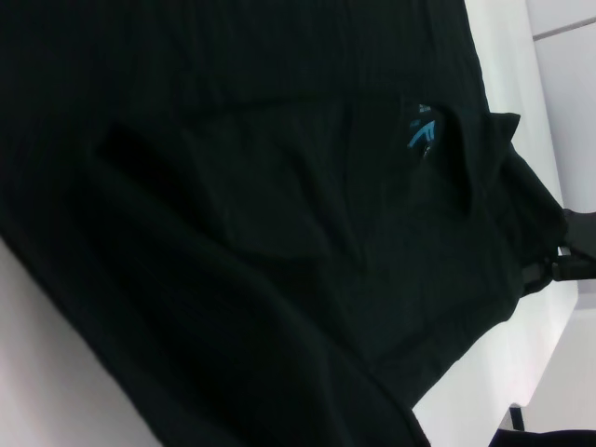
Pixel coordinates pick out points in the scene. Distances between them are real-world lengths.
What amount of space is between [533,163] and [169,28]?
0.604 m

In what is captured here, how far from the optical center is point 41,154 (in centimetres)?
16.5

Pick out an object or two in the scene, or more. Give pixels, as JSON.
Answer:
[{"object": "shirt", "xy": [234, 234]}]

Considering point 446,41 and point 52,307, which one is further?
point 446,41

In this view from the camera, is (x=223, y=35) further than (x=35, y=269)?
Yes

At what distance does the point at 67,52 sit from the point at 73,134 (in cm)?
2.6

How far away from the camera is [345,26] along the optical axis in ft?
1.116

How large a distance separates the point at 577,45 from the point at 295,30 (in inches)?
25.80

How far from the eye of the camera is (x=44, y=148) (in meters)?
0.166

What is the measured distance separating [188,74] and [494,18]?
0.534 meters

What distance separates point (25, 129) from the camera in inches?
6.39

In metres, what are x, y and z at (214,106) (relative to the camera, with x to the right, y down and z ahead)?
(-0.032, -0.051, 0.239)

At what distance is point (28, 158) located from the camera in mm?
162

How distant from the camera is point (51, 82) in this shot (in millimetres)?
172

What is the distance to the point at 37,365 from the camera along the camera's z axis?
15.7 cm

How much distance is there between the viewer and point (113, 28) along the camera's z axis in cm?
19.5

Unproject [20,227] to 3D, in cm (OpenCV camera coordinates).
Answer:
(-7.4, 0.0, 15.6)

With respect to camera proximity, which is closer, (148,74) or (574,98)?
(148,74)
